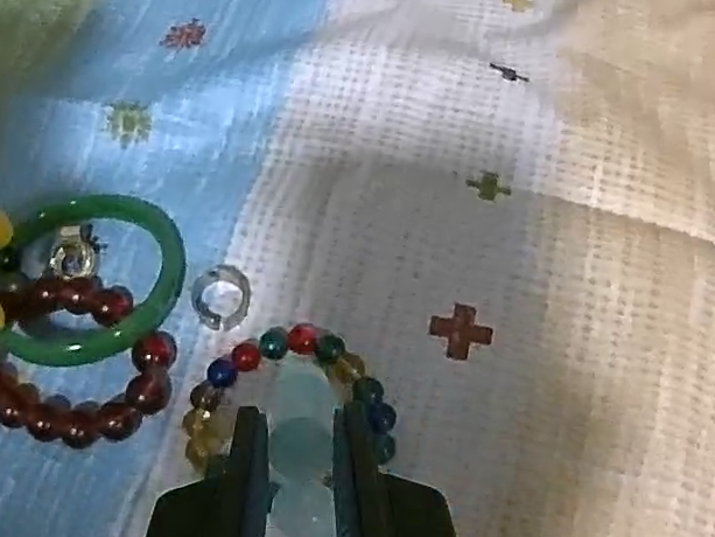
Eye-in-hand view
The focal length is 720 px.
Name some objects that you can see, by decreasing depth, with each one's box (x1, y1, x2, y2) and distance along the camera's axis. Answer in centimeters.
1. silver ring: [47, 225, 98, 279]; 25.4 cm
2. silver ring: [191, 264, 252, 332]; 24.1 cm
3. multicolored bead bracelet: [183, 322, 398, 473]; 22.3 cm

